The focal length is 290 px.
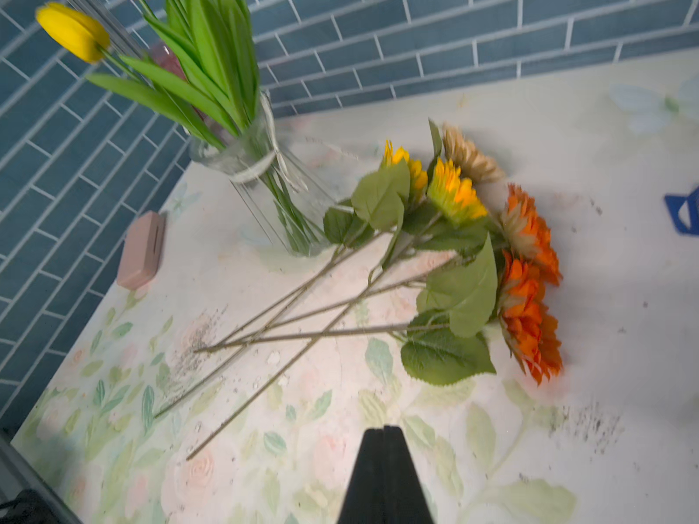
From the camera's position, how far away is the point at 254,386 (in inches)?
15.13

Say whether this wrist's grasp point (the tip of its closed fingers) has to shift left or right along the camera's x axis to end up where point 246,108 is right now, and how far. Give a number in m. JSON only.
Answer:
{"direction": "left", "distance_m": 0.109}

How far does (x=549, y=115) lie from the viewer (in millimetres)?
383

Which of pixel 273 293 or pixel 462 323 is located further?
pixel 273 293

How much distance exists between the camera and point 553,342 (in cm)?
23.0

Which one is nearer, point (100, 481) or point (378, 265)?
point (378, 265)

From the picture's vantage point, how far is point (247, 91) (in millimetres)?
294

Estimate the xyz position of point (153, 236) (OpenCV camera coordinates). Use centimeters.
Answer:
(-39.1, -4.5, 63.5)

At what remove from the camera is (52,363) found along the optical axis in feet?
2.11

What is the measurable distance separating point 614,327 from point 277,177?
0.37m

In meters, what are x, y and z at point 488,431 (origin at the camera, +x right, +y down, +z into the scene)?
(0.126, 0.143, 0.250)

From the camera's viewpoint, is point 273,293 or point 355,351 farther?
point 273,293

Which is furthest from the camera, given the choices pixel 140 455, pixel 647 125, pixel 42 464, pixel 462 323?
pixel 42 464

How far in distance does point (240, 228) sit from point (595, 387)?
21.41 inches

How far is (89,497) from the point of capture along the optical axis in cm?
41.8

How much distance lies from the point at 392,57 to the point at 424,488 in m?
0.57

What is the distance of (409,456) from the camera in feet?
0.26

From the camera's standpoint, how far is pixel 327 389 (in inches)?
13.28

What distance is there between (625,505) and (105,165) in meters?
0.94

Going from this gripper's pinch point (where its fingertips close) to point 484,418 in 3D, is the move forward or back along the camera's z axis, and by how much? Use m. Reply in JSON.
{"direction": "forward", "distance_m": 0.164}

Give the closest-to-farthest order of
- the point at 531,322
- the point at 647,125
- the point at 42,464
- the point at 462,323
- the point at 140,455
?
the point at 531,322 → the point at 462,323 → the point at 647,125 → the point at 140,455 → the point at 42,464

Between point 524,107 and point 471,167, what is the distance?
0.17 meters

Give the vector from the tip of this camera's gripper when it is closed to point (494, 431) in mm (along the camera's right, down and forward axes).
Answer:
(121, 88, 155)

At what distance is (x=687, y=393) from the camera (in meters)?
0.20

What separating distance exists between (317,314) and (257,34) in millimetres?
502

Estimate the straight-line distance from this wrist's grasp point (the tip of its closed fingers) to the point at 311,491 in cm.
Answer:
26.2

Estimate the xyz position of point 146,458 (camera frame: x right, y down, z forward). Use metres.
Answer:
(-0.266, 0.242, 0.406)
